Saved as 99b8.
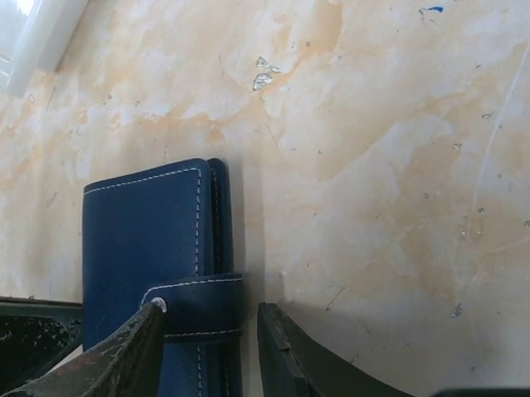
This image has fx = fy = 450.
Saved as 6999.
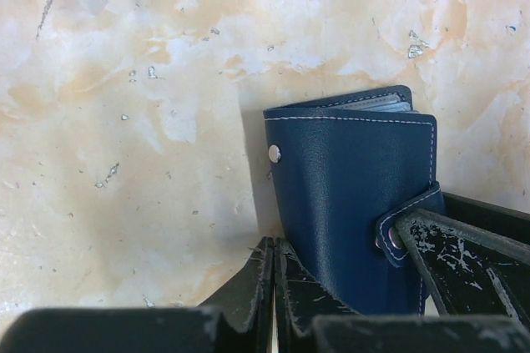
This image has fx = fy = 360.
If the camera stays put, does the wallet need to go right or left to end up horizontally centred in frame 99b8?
right
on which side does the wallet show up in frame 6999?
right
